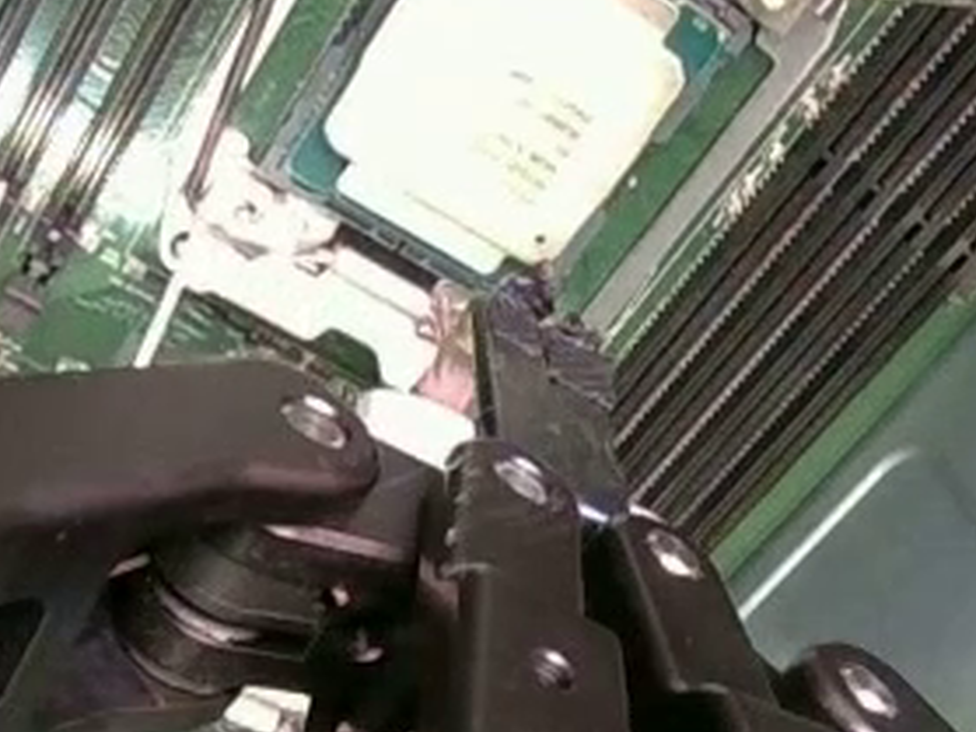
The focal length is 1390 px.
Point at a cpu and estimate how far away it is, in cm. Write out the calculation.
Position in the image: (505, 103)
Edges: (388, 12), (623, 177)
Span in pixels = √((623 - 388)² + (177 - 12)²) = 287 px
True span ≈ 4.3 cm
Distance from the camera = focal length × true span / span in pixels = 1390 × 4.3 / 287 = 20.8 cm
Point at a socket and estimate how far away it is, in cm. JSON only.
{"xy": [337, 19], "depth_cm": 20.1}
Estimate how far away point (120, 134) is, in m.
0.209
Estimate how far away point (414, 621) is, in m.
0.109
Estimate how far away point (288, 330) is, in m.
0.215
